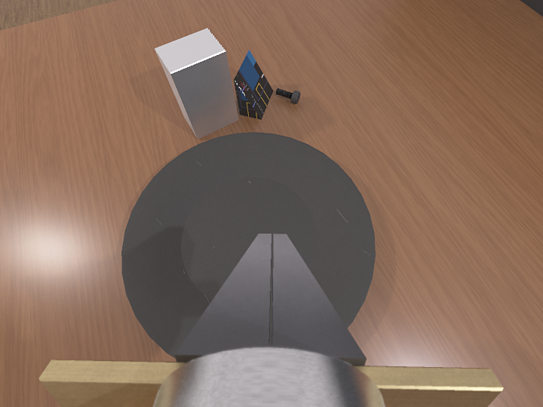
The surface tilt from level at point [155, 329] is 16 degrees.
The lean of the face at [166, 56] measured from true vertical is 89 degrees.
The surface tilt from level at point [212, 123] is 90 degrees.
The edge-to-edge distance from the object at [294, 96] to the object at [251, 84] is 8 mm.
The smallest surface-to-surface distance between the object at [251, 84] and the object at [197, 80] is 5 mm.
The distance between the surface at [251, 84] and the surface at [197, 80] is 78 mm.
